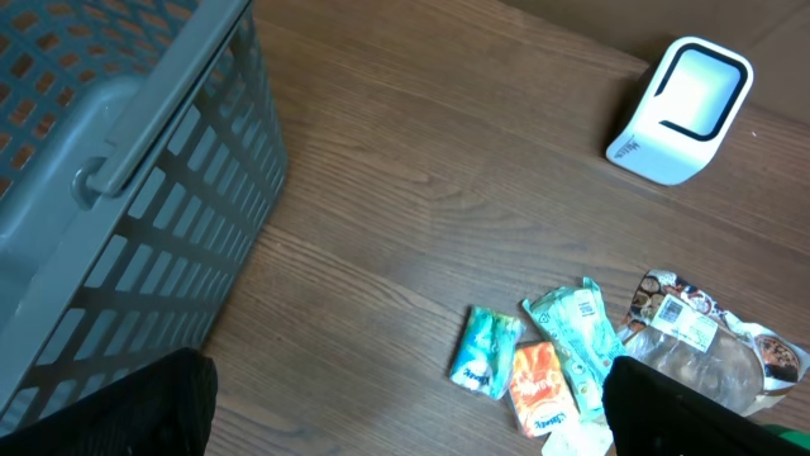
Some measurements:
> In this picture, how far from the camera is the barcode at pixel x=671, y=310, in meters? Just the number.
0.404
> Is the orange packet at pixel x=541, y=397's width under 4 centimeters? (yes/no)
No
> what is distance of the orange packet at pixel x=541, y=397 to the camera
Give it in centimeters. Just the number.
37.7
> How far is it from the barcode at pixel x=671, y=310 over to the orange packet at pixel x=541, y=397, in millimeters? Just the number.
159
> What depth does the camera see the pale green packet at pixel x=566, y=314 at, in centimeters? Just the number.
40.2
